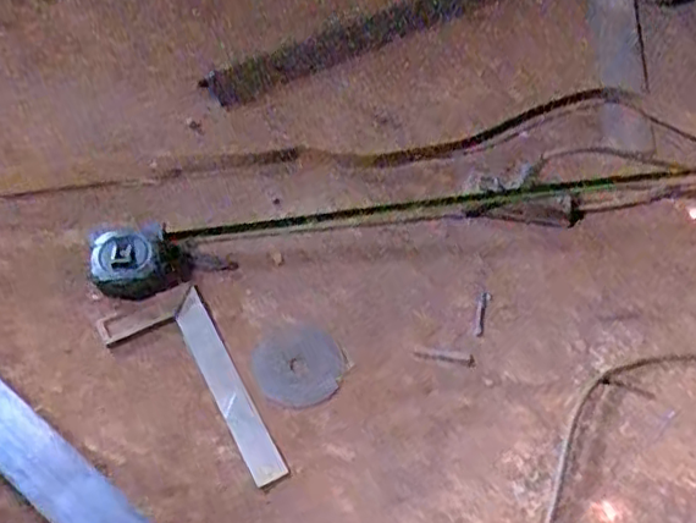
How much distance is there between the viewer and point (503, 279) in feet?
2.205

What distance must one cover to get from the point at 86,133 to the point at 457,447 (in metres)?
0.395

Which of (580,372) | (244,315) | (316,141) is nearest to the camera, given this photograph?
(580,372)

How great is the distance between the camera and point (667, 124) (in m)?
0.815

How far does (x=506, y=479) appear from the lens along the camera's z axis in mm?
564

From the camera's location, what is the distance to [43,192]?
735mm

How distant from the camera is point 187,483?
1.877ft

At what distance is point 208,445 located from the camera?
0.589 meters

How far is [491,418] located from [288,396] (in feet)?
0.546

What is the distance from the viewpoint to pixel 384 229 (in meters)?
0.694

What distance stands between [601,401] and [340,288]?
243 millimetres

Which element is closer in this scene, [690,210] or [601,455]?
[601,455]

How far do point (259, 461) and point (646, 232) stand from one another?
0.423 metres

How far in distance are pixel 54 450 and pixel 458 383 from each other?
332 millimetres

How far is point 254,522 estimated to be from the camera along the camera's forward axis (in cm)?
55.0

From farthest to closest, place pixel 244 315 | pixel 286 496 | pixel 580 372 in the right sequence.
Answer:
pixel 244 315 > pixel 580 372 > pixel 286 496

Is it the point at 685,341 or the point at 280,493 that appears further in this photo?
the point at 685,341

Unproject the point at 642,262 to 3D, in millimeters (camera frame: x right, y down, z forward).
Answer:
(277, 1, 684)

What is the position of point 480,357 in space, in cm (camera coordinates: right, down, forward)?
(11.2, 8.1, 61.8)

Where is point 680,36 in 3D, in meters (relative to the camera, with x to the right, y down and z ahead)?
(0.419, -0.284, 0.917)

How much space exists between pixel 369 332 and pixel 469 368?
0.090 meters

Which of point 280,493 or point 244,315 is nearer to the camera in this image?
point 280,493

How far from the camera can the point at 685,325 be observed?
2.121 feet
